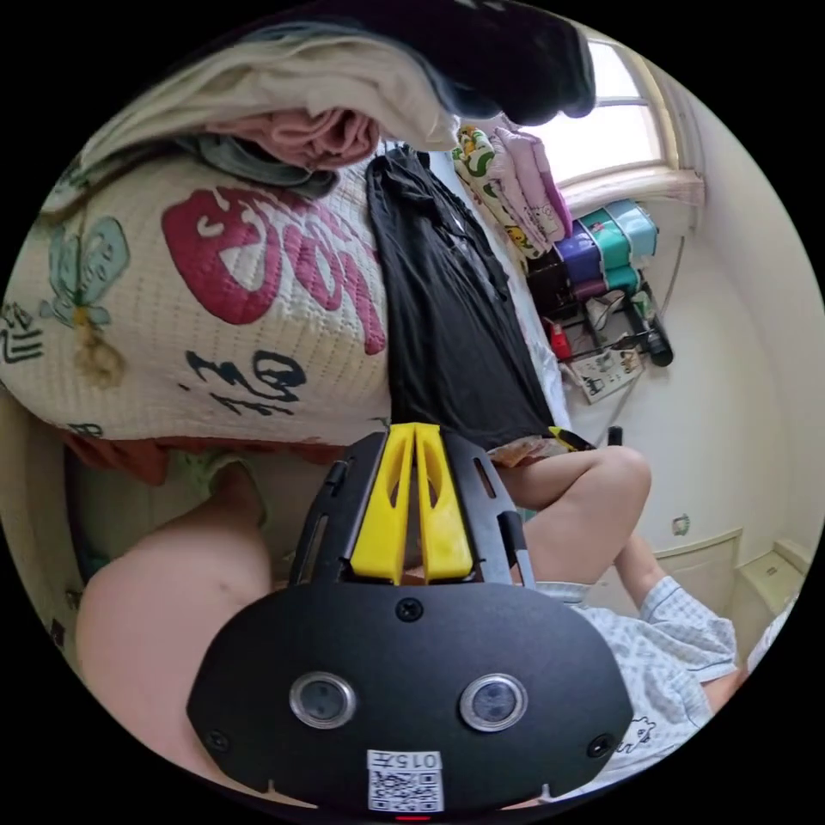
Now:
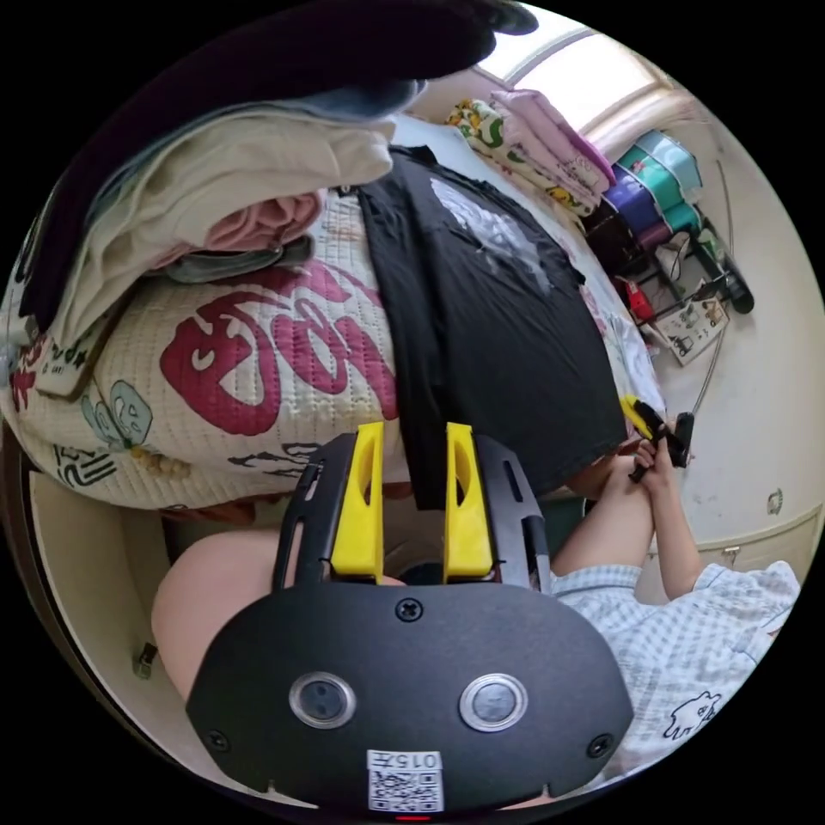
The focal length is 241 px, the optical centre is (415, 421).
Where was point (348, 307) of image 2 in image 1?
[348, 247]
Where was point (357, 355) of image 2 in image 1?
[351, 286]
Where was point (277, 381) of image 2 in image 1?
[277, 276]
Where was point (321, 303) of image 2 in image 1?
[328, 233]
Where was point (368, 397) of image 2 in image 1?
[355, 325]
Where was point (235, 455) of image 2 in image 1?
[196, 351]
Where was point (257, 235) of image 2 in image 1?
[301, 151]
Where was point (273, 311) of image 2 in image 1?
[286, 220]
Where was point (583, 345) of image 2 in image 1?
[516, 353]
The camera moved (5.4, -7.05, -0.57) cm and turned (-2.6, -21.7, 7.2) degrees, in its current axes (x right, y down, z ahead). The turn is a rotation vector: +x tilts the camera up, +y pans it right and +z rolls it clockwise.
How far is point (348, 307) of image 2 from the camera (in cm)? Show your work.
Same point in image 1: (348, 247)
Lens distortion: too large to triangulate
Estimated depth ≈ 21.3 cm
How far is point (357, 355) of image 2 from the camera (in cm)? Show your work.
Same point in image 1: (351, 286)
Lens distortion: too large to triangulate
Estimated depth ≈ 20.4 cm
